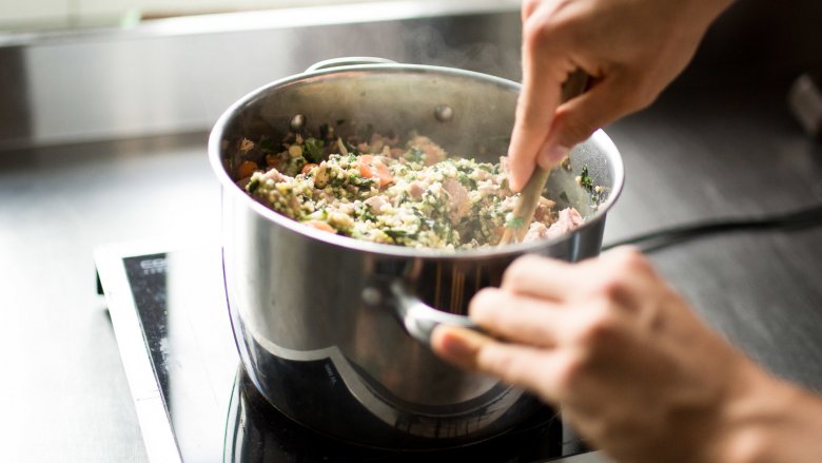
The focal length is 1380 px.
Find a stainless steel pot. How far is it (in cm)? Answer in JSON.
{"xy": [370, 290], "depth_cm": 71.1}
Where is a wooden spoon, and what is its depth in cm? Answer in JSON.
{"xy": [537, 175], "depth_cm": 80.4}
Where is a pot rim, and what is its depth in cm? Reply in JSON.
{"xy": [385, 247], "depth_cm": 69.6}
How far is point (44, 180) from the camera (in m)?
1.106
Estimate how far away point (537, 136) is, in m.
0.775
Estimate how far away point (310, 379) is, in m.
0.769
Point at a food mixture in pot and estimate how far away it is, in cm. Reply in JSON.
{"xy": [390, 192], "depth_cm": 86.8}
